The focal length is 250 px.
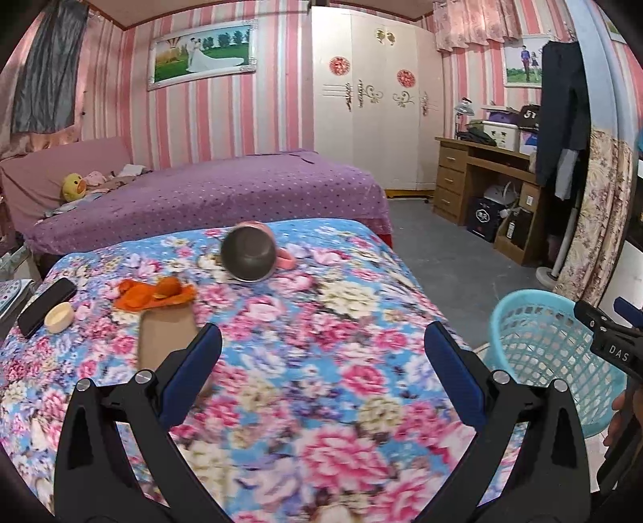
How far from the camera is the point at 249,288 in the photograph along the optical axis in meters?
0.31

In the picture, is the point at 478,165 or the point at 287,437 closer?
the point at 287,437

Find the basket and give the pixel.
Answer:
[551, 354]

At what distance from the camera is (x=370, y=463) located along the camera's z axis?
126mm

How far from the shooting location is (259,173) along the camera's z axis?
116.8cm

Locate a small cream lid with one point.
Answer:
[59, 317]

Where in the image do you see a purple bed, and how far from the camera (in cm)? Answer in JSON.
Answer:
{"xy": [209, 193], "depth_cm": 93.6}

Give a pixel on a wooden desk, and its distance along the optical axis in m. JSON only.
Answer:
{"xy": [482, 181], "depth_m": 1.739}

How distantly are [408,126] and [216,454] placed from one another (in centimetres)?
287.1

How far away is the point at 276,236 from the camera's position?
42.6 centimetres

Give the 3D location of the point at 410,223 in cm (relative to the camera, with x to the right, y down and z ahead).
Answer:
(73.6, -27.3, 195.0)

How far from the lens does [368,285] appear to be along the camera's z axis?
0.989 feet

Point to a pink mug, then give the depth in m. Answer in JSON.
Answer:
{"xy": [251, 258], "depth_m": 0.349}

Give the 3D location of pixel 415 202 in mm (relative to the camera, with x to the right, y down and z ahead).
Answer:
(1025, -586, 2522)

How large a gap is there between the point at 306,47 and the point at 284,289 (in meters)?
2.84

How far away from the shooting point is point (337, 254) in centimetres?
37.6

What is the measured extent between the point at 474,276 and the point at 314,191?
1.00 metres

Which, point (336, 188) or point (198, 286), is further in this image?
point (336, 188)

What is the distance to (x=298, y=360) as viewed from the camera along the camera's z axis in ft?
0.70

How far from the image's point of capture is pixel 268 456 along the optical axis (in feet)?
0.42

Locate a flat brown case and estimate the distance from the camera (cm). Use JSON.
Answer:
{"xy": [167, 342], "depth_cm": 21.6}

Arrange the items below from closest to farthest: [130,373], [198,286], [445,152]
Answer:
[130,373], [198,286], [445,152]

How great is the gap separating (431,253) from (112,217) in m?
1.78
